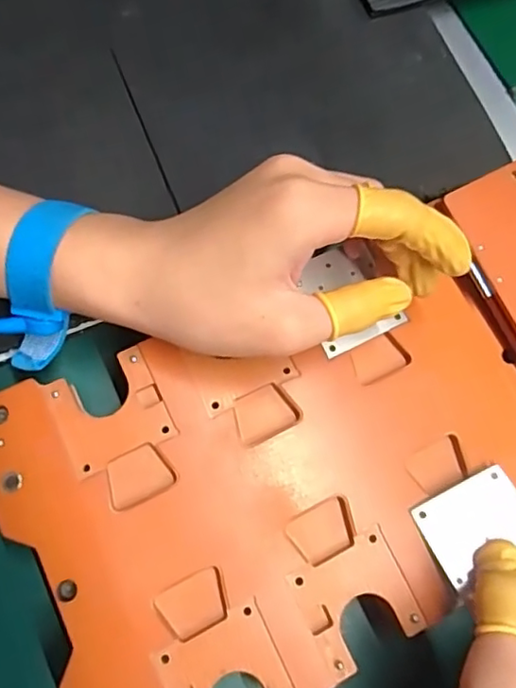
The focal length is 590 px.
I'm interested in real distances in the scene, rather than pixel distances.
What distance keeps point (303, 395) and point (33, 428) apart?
117 millimetres

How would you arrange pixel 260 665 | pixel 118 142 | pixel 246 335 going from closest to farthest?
pixel 246 335, pixel 260 665, pixel 118 142

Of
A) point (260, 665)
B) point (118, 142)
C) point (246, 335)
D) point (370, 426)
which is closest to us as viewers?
point (246, 335)

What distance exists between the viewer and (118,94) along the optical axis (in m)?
0.314

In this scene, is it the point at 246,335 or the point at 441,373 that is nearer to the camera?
the point at 246,335

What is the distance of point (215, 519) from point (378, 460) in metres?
0.076

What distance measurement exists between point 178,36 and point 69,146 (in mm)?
90

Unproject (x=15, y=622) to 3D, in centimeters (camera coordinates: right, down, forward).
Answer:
(-10.5, 12.0, 26.4)

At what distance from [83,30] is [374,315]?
23.0 centimetres

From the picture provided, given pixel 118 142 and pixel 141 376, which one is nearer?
pixel 141 376

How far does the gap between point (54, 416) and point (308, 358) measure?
0.114 metres

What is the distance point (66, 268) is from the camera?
228 millimetres

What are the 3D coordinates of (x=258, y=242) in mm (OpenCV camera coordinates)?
(0, -36, 210)

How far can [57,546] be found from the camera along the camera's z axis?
9.54 inches

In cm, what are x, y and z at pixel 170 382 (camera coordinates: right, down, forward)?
(-3.9, 1.7, 26.5)

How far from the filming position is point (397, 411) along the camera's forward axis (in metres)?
0.275

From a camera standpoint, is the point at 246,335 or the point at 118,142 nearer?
the point at 246,335

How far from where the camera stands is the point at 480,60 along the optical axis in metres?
0.367

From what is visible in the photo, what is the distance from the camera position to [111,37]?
0.319 metres

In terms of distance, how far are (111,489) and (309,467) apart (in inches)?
3.33

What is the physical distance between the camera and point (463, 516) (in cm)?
26.0

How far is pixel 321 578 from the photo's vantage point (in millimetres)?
254

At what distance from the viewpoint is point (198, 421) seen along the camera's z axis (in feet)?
0.862
